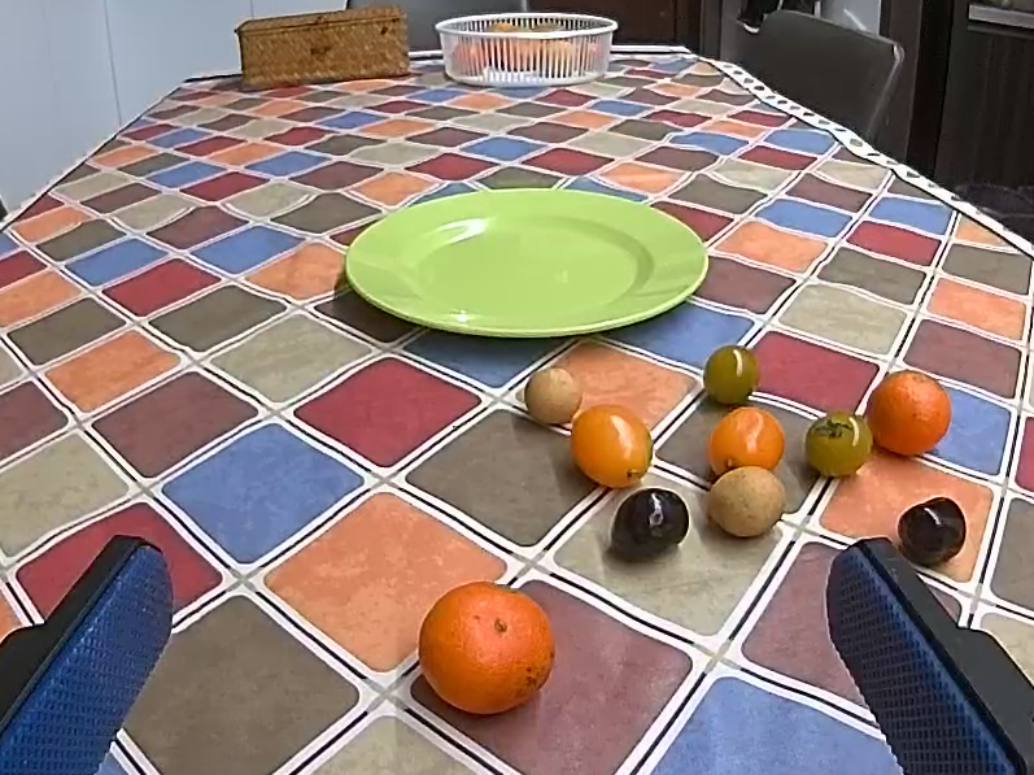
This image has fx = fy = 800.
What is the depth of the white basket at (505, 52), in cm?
112.3
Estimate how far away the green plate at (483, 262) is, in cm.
48.6
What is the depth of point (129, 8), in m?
1.960
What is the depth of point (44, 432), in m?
0.356
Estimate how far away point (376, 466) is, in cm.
33.6
